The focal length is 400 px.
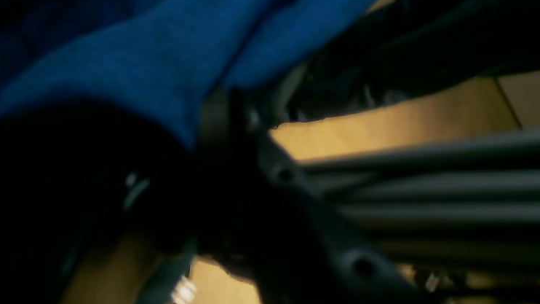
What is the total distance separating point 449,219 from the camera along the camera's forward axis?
23.6 cm

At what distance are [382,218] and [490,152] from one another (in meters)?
0.068

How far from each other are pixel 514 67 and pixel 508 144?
2.536 ft

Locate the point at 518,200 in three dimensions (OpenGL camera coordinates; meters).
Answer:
(0.123, -0.024, -0.223)

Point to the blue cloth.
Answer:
[182, 47]

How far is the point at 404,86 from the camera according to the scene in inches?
41.68

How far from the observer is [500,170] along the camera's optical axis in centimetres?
23.8

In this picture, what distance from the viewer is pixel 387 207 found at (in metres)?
0.259

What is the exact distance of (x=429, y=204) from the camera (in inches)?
9.71

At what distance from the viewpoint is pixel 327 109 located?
1242mm

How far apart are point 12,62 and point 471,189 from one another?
0.238m

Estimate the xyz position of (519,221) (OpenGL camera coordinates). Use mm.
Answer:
(121, -34, -218)

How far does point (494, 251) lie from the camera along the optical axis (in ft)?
0.771

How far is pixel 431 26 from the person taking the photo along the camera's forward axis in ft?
3.119

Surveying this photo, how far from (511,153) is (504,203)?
0.030 meters
